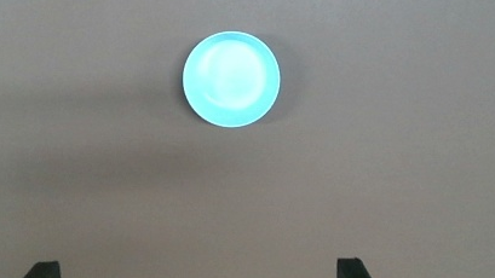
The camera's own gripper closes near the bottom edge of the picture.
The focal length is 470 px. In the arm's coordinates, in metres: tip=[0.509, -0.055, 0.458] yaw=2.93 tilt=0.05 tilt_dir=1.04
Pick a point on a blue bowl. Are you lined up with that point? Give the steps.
Blue bowl: pixel (230, 79)
Spot straight below the gripper: (224, 88)
Offset right in the picture ≈ 0.008 m
Offset up in the picture ≈ 0.012 m
Picture right, in the arm's axes = (cos(yaw), sin(yaw)) = (cos(2.93), sin(2.93)) = (-0.978, 0.210)
Picture up, in the arm's axes = (-sin(yaw), cos(yaw)) = (-0.210, -0.978)
Move = offset right × picture right + offset up × picture up = 0.008 × (-0.978, 0.210) + 0.012 × (-0.210, -0.978) = (-0.010, -0.010) m
Goal = tip + move = (0.509, -0.055) + (-0.010, -0.010) = (0.499, -0.065) m
Length of the move = √((-0.010)² + (-0.010)²) = 0.014 m
Lined up (within 0.02 m)? 0.014 < 0.02, so yes
